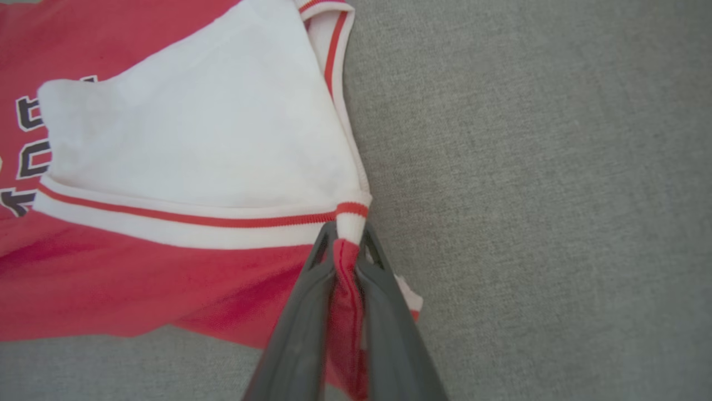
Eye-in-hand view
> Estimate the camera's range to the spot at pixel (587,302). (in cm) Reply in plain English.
Looks like 10 cm.
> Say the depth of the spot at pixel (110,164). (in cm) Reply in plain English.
Approximately 12 cm.
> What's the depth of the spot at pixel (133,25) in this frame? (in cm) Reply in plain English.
The spot at pixel (133,25) sits about 14 cm away.
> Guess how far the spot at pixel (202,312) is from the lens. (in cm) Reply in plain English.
Looks like 11 cm.
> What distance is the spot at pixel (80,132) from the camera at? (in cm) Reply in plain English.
It's 12 cm away.
